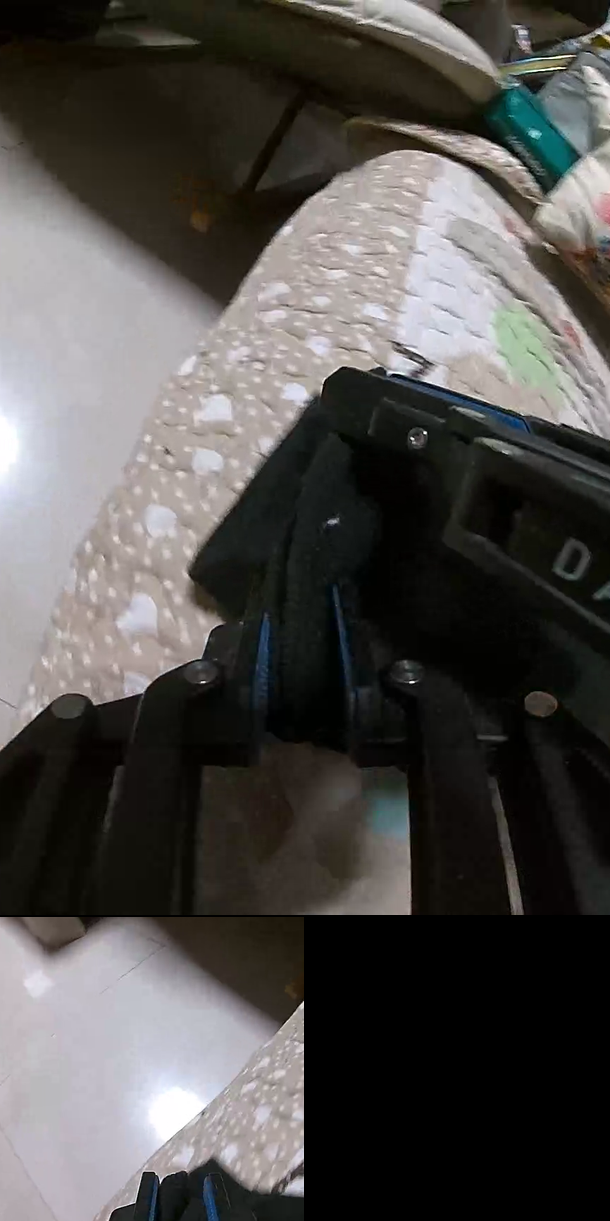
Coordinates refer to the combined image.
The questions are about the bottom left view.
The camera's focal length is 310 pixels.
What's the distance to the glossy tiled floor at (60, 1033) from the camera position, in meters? The camera is 0.71 meters from the glossy tiled floor at (60, 1033).
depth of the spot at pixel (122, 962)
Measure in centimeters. 78 centimeters from the camera.
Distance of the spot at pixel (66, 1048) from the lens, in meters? The camera is 0.68 meters from the spot at pixel (66, 1048).
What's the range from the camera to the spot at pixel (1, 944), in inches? 41 inches.
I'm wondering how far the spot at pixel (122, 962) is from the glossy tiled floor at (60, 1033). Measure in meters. ~0.25 meters
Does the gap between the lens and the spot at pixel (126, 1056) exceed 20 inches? yes
